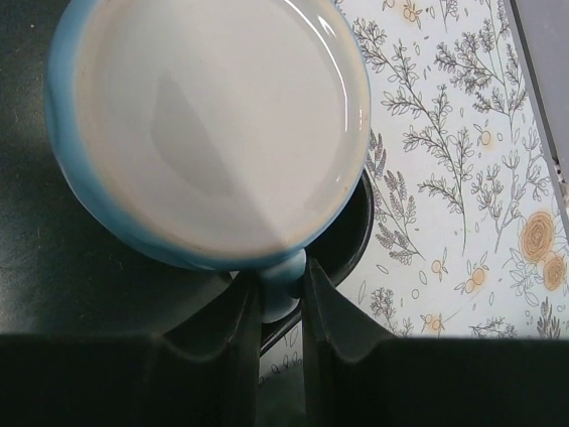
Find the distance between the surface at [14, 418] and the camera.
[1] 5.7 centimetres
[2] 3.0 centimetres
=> 2
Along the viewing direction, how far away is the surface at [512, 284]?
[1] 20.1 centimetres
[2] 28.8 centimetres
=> 2
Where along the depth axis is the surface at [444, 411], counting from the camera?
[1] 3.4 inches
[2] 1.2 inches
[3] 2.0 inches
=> 2
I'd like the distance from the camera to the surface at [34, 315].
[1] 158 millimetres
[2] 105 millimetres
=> 1
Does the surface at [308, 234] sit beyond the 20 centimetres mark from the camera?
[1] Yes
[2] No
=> 2
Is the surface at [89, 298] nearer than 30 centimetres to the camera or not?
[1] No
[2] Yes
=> 2
